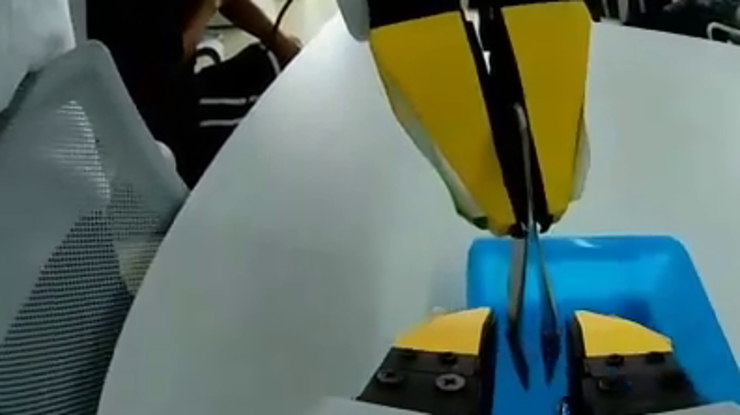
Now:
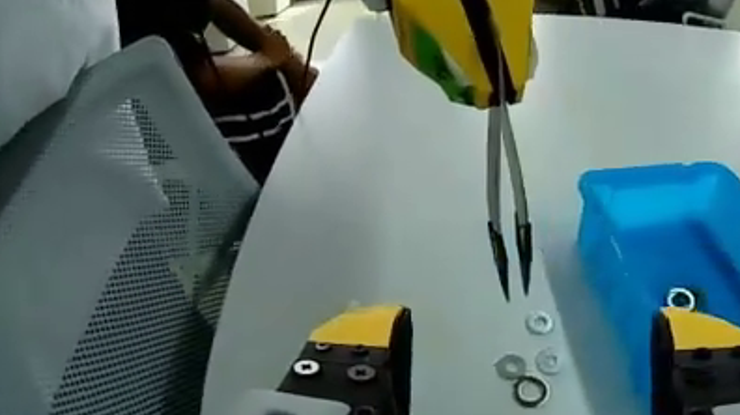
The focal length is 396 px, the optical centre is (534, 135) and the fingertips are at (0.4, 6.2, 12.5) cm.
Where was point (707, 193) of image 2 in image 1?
[654, 273]
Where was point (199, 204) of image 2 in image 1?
[126, 206]
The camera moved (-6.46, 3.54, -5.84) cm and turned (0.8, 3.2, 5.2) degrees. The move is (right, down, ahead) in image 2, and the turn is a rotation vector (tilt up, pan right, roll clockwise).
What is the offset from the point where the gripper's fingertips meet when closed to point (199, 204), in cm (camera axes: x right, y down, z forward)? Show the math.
In image 1: (126, 206)
Lens distortion: too large to triangulate
Depth ≈ 21.2 cm
Right of the camera ≈ -25.0 cm
Down from the camera ≈ 5.2 cm
From the fingertips = (right, down, depth) - fingertips = (-25.0, 5.2, 21.2) - (0.4, 6.2, 12.5) = (-25.4, -1.0, 8.7) cm
Is that point where the fingertips would close? no
